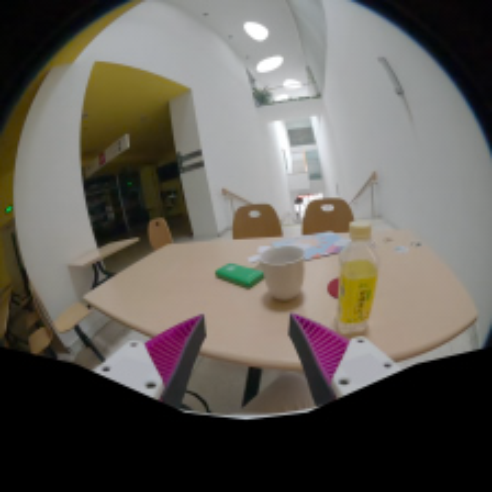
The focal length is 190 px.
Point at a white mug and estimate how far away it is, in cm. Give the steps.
Location: (282, 266)
Edge pixels: (265, 275), (302, 271)
Apparent size = sqrt((302 - 265)^2 + (275 - 271)^2) = 37 px
True size ≈ 6.8 cm
Distance from the camera = focal length * true size / apparent size = 190 * 6.8 / 37 = 34.9 cm
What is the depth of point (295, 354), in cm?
23.7
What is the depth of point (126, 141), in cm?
249.7
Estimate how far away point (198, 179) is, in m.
3.82
